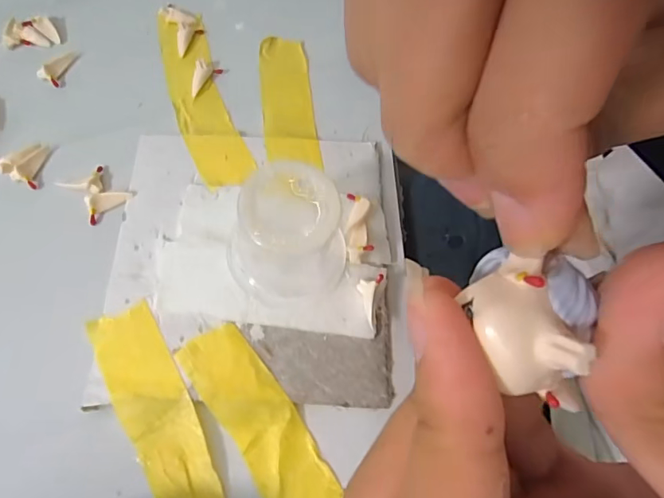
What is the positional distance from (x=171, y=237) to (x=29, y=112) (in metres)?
0.084

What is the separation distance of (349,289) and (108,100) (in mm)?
121

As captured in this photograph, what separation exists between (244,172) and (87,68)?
3.36 inches

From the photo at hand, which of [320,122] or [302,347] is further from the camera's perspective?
[320,122]

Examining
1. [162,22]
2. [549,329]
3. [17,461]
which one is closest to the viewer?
[549,329]

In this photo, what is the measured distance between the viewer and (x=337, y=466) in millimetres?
142

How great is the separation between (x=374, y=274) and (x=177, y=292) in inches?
2.52

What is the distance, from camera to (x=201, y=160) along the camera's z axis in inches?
6.60

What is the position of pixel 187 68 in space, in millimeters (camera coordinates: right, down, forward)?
(-60, -75, 185)

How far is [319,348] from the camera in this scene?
150mm

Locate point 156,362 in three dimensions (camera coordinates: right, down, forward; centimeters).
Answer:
(-5.3, 3.4, 14.3)

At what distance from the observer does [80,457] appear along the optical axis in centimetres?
13.6

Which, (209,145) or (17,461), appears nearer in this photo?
(17,461)

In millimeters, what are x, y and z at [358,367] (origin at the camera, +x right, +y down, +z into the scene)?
(8, 36, 149)

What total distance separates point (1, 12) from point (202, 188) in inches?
5.25

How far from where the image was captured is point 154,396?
13.9 centimetres

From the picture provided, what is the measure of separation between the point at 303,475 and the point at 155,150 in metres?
0.119

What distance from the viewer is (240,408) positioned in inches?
5.53

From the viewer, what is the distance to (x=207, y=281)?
0.150m

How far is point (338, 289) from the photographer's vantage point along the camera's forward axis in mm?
154

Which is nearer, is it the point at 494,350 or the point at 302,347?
the point at 494,350

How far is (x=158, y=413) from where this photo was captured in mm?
139

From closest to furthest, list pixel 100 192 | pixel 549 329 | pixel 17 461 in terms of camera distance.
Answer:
pixel 549 329 < pixel 17 461 < pixel 100 192
